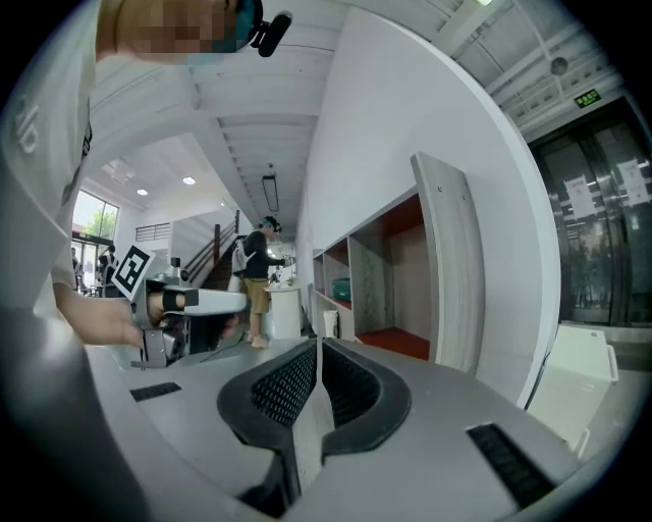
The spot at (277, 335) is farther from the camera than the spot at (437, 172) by 143 cm.
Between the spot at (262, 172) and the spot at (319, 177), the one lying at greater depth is the spot at (262, 172).
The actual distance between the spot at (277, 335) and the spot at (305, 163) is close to 254 cm.
